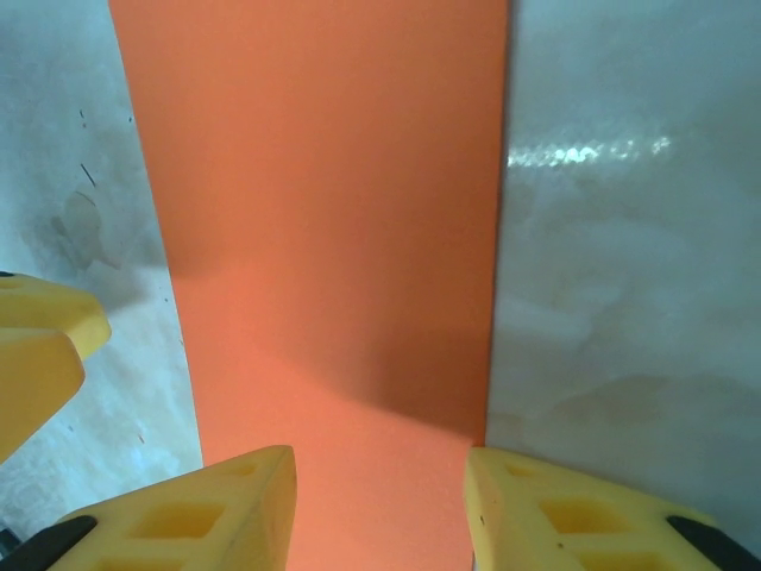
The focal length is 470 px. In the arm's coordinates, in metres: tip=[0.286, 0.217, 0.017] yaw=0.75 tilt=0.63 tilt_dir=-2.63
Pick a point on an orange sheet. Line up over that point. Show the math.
Orange sheet: pixel (321, 136)
Where the gripper would land: (407, 445)
Offset right in the image ≈ -0.018 m
Offset up in the image ≈ 0.062 m
Image right, in the arm's axes = (cos(yaw), sin(yaw)) = (cos(0.75), sin(0.75)) = (0.732, 0.682)
Image up, in the arm's axes = (-sin(yaw), cos(yaw)) = (-0.682, 0.732)
Move = offset right × image right + offset up × image up = -0.018 × (0.732, 0.682) + 0.062 × (-0.682, 0.732) = (-0.055, 0.033) m
Target = tip + move = (0.286, 0.217) + (-0.055, 0.033) = (0.231, 0.250) m
Distance to move = √((-0.055)² + 0.033²) = 0.064 m
Already lined up (within 0.02 m)? 0.064 ≥ 0.02, so no
